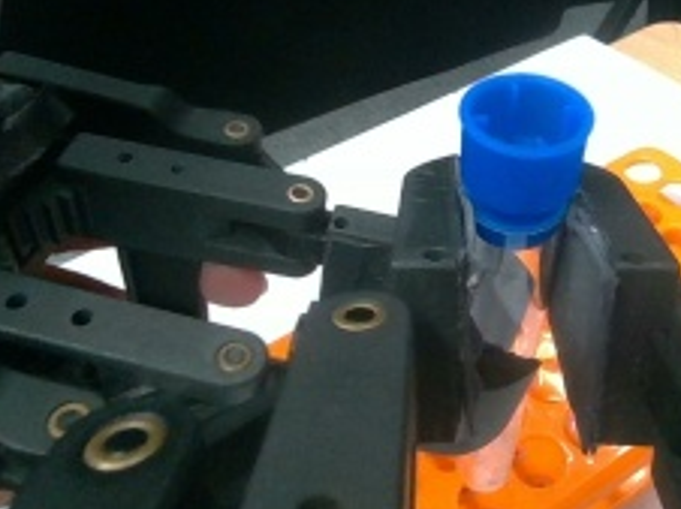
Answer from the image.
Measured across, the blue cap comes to 0.013m.
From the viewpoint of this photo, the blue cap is 0.072m away.
